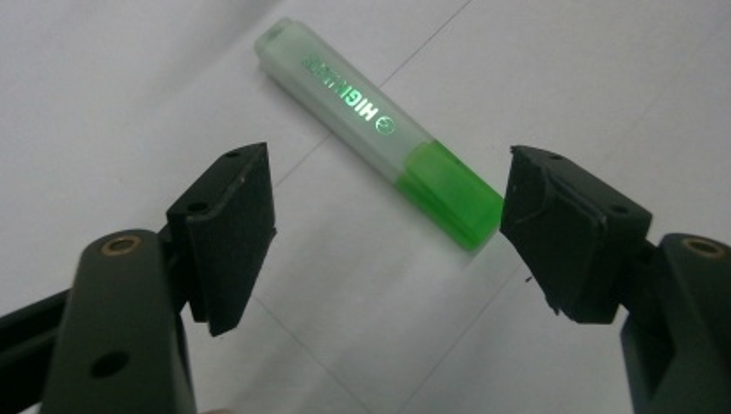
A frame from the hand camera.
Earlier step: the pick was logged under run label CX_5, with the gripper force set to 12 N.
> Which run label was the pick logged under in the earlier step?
The pick was logged under run label CX_5.
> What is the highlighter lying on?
a white surface with thin lines
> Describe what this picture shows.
A highlighter with a green cap lies on a white, faintly lined surface, with the two dark jaws of a gripper on either side of the view.
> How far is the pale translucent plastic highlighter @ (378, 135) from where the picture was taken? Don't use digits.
Fifteen centimetres
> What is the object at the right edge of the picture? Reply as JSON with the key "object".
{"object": "black gripper jaw"}
